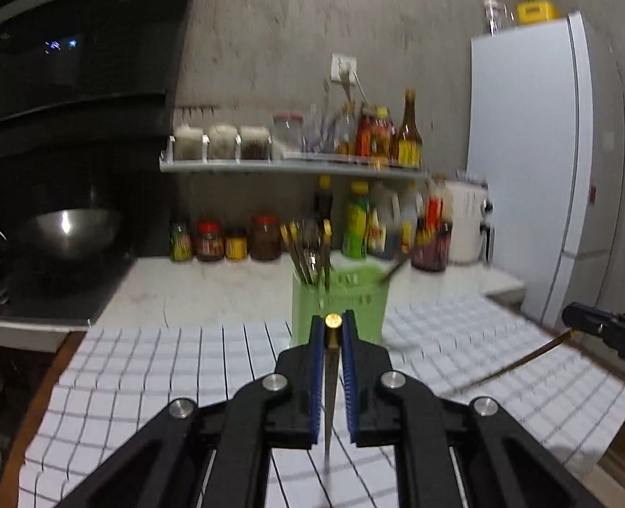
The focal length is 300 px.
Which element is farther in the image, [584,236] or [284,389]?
[584,236]

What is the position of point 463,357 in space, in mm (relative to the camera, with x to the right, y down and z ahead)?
(257, 180, 443)

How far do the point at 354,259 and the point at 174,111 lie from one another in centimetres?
72.5

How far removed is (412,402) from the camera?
0.070 m

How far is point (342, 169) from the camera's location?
2.610ft

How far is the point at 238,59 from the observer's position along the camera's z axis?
738 millimetres

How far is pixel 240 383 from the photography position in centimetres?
37.6

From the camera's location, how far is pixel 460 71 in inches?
36.72

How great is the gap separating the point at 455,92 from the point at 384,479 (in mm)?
1235

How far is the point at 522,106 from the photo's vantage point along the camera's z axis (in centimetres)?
74.0

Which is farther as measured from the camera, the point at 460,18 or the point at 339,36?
the point at 460,18

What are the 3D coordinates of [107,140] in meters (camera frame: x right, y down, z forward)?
(-0.594, -0.322, 0.665)

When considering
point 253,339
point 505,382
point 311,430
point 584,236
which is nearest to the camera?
point 311,430

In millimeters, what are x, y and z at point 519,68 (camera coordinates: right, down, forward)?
(716, -658, 704)

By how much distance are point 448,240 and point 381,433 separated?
2.804ft

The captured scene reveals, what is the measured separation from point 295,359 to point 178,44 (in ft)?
2.945

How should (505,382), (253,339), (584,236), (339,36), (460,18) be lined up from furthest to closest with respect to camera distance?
(460,18)
(339,36)
(584,236)
(253,339)
(505,382)

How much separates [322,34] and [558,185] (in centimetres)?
88.7

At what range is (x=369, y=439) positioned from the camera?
0.224 ft

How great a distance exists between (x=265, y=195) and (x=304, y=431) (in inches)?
34.06

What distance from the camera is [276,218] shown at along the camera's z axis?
862mm

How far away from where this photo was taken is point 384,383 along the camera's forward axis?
0.078 m

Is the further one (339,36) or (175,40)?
(339,36)
